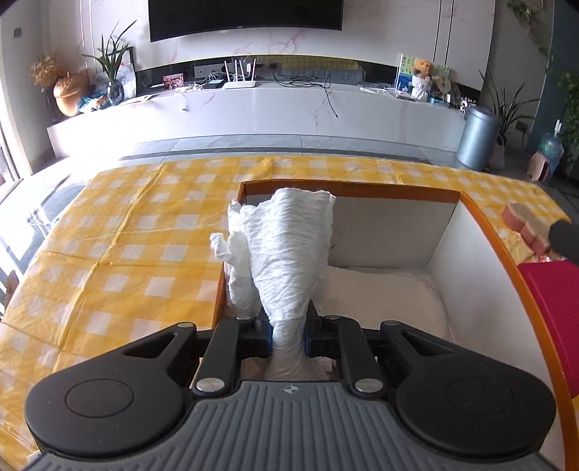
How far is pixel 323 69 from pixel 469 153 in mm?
1087

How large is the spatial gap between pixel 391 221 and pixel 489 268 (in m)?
0.103

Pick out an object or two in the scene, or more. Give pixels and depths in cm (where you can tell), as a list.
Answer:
- pink sponge (525,224)
- crumpled white cloth (290,253): 10.8 cm
- yellow checked cloth (127,235): 32.7 cm
- open orange-rimmed cardboard box (362,188): 21.9 cm

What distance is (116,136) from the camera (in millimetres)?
1461

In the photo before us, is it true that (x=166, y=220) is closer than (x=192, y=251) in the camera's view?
No

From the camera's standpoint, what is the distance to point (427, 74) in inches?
52.53

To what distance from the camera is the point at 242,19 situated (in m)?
1.151

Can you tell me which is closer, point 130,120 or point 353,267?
point 353,267

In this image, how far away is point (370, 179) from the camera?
0.436 meters

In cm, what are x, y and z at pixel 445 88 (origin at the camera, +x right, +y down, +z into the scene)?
(105.5, -103.9, 139.1)

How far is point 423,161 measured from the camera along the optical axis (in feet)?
4.604

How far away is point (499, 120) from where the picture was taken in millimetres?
1181

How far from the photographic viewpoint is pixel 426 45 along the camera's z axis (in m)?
1.270

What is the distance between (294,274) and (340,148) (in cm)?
147.6

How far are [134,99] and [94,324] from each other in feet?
5.733

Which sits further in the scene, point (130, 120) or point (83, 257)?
point (130, 120)

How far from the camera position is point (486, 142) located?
1.274 metres

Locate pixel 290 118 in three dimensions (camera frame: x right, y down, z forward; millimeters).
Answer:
(2, -729, 1483)
